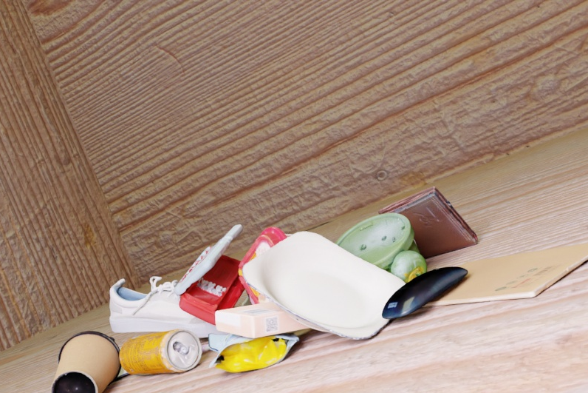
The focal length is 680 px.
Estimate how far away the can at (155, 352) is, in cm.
94.9
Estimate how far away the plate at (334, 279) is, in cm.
76.6
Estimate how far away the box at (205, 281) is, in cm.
105.2
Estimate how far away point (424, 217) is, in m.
0.989
